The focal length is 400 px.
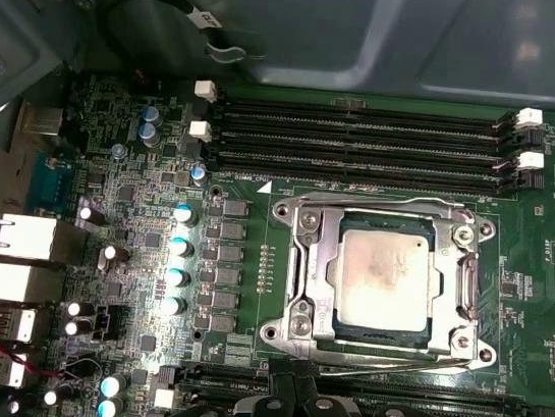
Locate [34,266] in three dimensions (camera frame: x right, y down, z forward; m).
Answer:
(-0.098, 0.023, 0.157)

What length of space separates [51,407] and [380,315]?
0.487 ft

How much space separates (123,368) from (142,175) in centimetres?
8.9

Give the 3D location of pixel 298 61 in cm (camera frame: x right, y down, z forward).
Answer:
(1.0, -6.9, 19.0)

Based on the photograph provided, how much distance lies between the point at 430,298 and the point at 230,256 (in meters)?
0.089

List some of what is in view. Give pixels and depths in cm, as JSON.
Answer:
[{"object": "dull silver cpu", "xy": [381, 279], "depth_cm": 17.5}, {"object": "thin silver cpu cover", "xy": [467, 277], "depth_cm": 17.7}]

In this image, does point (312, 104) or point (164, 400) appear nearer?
point (164, 400)

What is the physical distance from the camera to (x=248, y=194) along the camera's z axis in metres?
0.191

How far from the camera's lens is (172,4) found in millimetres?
153

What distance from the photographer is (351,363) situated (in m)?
0.174

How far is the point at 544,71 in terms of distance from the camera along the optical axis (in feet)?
0.578

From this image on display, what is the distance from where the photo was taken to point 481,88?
19.2 cm

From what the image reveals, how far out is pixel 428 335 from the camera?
0.565ft

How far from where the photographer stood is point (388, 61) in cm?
17.9

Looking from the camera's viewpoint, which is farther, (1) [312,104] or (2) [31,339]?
(1) [312,104]

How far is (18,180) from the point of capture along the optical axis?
17.0 cm

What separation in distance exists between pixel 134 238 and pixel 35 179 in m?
0.052
